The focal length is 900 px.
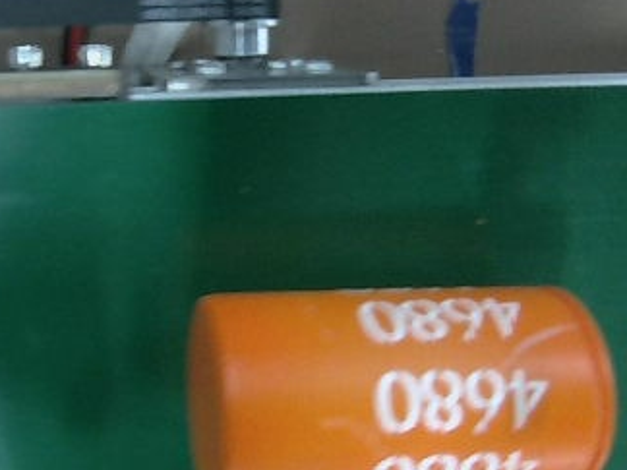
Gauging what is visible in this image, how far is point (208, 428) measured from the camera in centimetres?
17.5

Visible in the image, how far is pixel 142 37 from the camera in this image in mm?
247

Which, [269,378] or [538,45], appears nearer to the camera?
[269,378]

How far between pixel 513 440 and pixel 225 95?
0.091 metres

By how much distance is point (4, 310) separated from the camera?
191 mm

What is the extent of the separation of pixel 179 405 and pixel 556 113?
4.29 inches

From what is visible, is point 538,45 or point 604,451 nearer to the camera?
point 604,451

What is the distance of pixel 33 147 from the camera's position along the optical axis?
0.184 m

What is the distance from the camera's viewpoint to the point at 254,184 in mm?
199

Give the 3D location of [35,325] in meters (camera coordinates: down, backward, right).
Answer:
(0.020, -0.193, -0.062)

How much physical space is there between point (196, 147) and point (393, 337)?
0.059 meters

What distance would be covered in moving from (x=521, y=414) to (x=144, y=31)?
14.3 cm

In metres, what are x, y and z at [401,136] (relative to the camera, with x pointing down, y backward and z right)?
(-0.022, -0.204, 0.019)

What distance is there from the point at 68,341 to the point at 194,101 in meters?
0.060

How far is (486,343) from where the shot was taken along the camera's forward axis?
180mm

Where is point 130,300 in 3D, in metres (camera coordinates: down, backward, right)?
(0.015, -0.198, -0.041)

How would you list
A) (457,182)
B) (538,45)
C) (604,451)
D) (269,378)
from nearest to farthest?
(269,378), (604,451), (457,182), (538,45)

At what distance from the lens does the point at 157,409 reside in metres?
0.206

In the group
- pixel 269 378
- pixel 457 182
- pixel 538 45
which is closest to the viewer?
pixel 269 378

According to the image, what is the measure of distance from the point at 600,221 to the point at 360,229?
0.058 metres

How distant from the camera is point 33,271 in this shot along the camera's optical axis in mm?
191

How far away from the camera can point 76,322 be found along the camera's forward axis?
0.196 m

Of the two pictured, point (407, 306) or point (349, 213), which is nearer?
point (407, 306)
